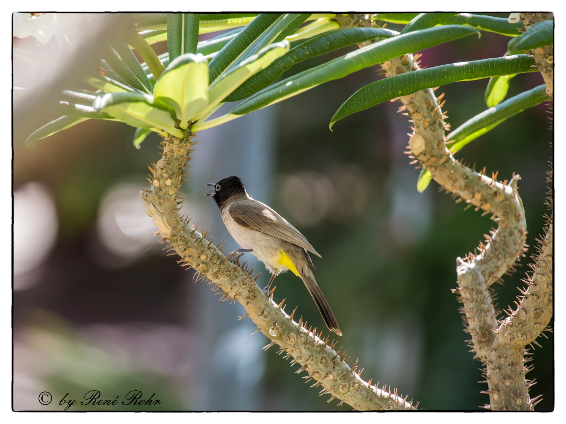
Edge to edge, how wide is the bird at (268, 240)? Approximately 0.069 m.
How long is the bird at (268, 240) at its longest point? Approximately 0.214 m.
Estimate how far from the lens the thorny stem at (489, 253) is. Approximately 0.700 m.
